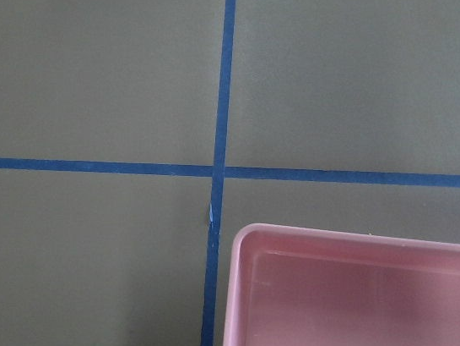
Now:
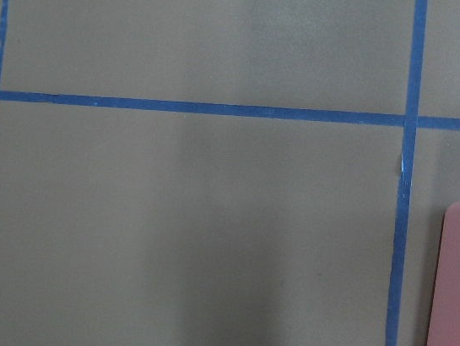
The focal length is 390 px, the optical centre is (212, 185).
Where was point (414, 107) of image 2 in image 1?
[221, 158]
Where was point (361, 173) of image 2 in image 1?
[173, 223]
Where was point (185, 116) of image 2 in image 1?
[8, 172]
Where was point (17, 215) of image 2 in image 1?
out of view
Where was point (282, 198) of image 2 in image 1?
[97, 252]
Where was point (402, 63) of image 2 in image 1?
[210, 117]
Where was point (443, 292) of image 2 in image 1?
[240, 344]
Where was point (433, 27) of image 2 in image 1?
[237, 84]
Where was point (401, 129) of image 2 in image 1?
[209, 179]
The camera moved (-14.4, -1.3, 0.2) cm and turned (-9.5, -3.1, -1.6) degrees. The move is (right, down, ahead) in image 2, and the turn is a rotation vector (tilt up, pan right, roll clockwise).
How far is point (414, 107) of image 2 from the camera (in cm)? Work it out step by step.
Same point in image 1: (221, 158)
Lens distortion: small
Corrected for the turn = (221, 158) rotated by (9.5, 3.1, 1.6) degrees = (244, 92)
Disparity in x = 244 − 414 = -170 px
Pixels from centre = 244 − 212 = 32 px
Depth = (focal length × move right − pixels from centre × move ahead) / disparity = (390 × (-14.4) − 32 × 0.2) / (-170) = (-5616 − 6.4) / (-170) = -5622.4 / (-170) = 33.1 cm
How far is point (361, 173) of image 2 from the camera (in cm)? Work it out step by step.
Same point in image 1: (173, 223)
Lens distortion: small
Corrected for the turn = (173, 223) rotated by (9.5, 3.1, 1.6) degrees = (194, 157)
Disparity in x = 194 − 361 = -167 px
Pixels from centre = 194 − 212 = -18 px
Depth = (focal length × move right − pixels from centre × move ahead) / disparity = (390 × (-14.4) − (-18) × 0.2) / (-167) = (-5616 − (-3.6)) / (-167) = -5612.4 / (-167) = 33.6 cm
